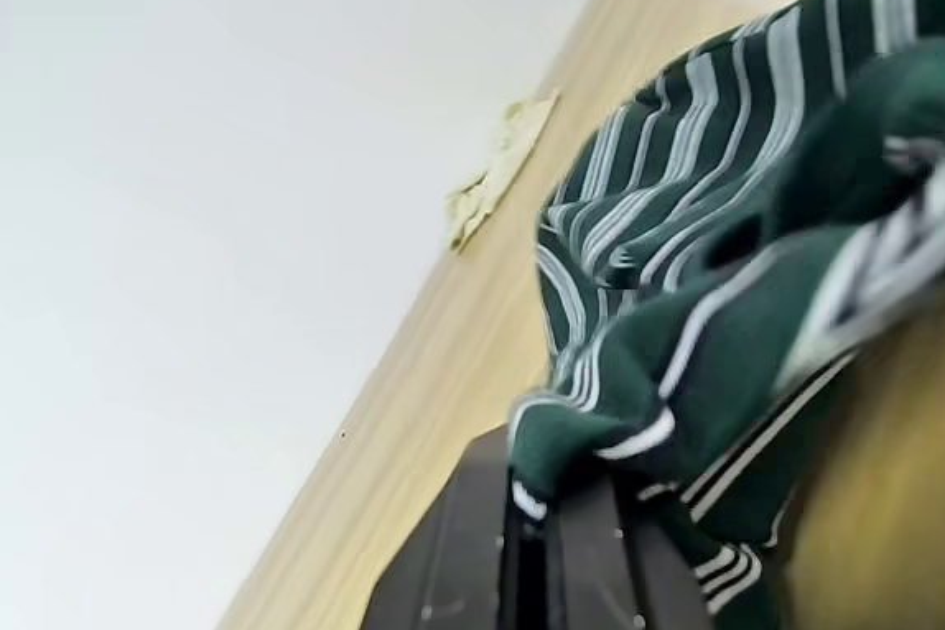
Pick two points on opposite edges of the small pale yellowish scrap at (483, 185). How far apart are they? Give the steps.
Actual span ≈ 19.9 cm
Opposite edges: (448, 240), (542, 97)
Span in pixels = sqrt((542 - 448)^2 + (240 - 97)^2) = 171 px
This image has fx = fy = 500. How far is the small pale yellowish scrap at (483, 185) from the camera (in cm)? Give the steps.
Depth = focal length * actual span / span in pixels = 500 * 19.9 / 171 = 58.2 cm
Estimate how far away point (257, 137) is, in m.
0.580
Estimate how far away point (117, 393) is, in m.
0.551
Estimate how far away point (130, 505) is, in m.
0.570
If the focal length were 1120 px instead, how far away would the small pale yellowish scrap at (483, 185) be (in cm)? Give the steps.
Depth = focal length * actual span / span in pixels = 1120 * 19.9 / 171 = 130.3 cm
